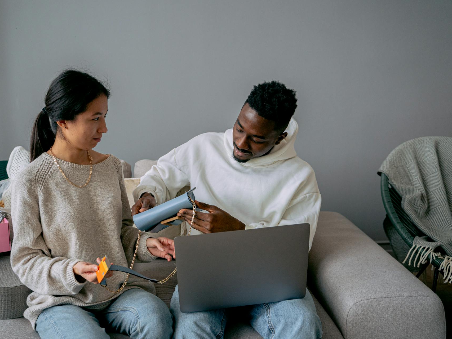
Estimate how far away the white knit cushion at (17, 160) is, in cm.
178.0
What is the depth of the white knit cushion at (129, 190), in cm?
177.8
